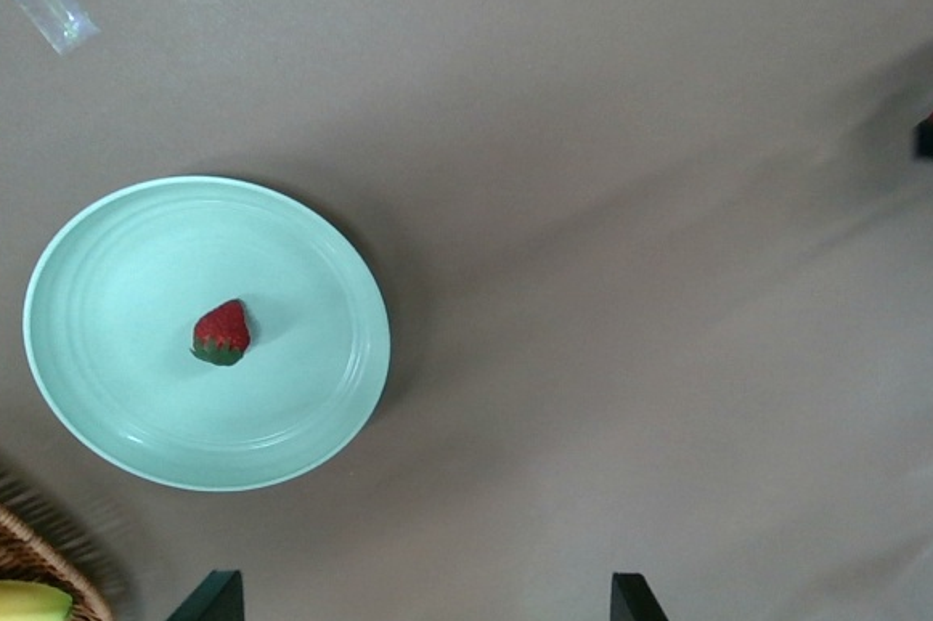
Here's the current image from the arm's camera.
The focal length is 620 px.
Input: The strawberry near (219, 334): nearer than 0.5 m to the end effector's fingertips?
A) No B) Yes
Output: B
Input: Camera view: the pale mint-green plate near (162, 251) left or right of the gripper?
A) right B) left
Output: B
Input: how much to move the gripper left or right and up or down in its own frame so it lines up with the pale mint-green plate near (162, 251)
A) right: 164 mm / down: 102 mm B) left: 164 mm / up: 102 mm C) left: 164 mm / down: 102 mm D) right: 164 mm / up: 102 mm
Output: B
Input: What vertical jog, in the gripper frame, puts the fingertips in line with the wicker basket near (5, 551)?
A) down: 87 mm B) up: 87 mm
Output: A
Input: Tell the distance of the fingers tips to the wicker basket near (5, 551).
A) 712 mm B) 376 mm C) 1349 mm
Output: B
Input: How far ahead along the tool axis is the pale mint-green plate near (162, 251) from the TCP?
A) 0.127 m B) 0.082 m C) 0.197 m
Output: C
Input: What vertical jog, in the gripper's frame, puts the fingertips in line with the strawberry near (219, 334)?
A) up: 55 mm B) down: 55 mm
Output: A
